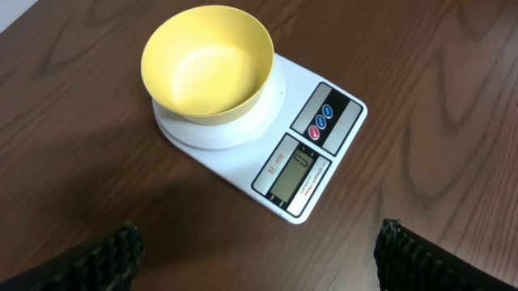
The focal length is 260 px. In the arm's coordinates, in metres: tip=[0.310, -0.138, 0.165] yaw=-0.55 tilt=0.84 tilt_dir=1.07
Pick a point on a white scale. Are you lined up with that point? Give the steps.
White scale: at (273, 152)
Spot straight below the gripper: (270, 247)
Offset right in the image ≈ 0.005 m
Offset up in the image ≈ 0.089 m
Image right, in the arm's axes = (cos(yaw), sin(yaw)) = (cos(-0.55), sin(-0.55)) = (0.853, -0.523)
Image up, in the arm's axes = (-sin(yaw), cos(yaw)) = (0.523, 0.853)
Move = offset right × image right + offset up × image up = 0.005 × (0.853, -0.523) + 0.089 × (0.523, 0.853) = (0.051, 0.073) m
Target = tip + move = (0.310, -0.138) + (0.051, 0.073) = (0.361, -0.065) m
Distance to move = √(0.051² + 0.073²) = 0.089 m
Lined up (within 0.02 m)? 0.089 ≥ 0.02, so no
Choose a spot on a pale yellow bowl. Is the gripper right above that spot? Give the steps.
Pale yellow bowl: at (209, 56)
Spot straight below the gripper: (270, 247)
Offset right in the image ≈ -0.061 m
Offset up in the image ≈ 0.188 m
Image right, in the arm's axes = (cos(yaw), sin(yaw)) = (cos(-0.55), sin(-0.55)) = (0.853, -0.523)
Image up, in the arm's axes = (-sin(yaw), cos(yaw)) = (0.523, 0.853)
Move = offset right × image right + offset up × image up = -0.061 × (0.853, -0.523) + 0.188 × (0.523, 0.853) = (0.046, 0.192) m
Target = tip + move = (0.310, -0.138) + (0.046, 0.192) = (0.356, 0.054) m
Distance to move = √(0.046² + 0.192²) = 0.197 m
Lined up (within 0.02 m)? 0.197 ≥ 0.02, so no
